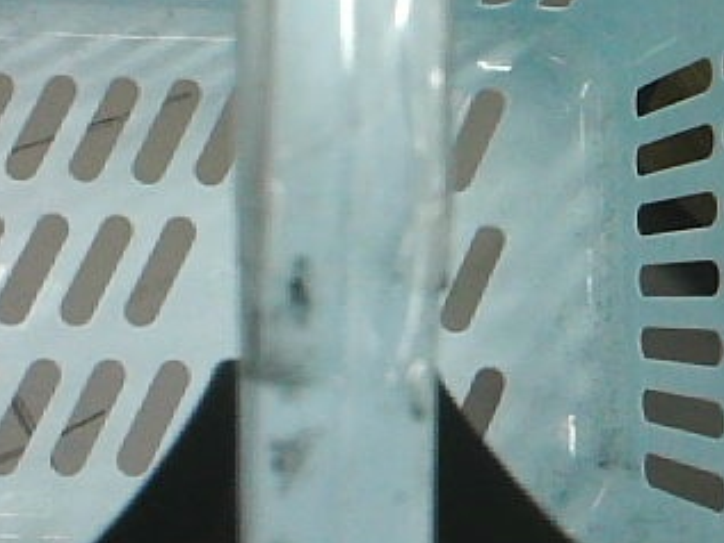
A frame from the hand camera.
Seen from the camera, pixel (396, 217) lies at a depth of 8.3 cm.
Depth comparison of pixel (158, 484) and pixel (567, 459): the farther is pixel (567, 459).
A straight line from pixel (213, 482) to pixel (158, 484) would be 0.5 cm long.
From the viewpoint of this photo, pixel (558, 247) is 33.2 cm away.
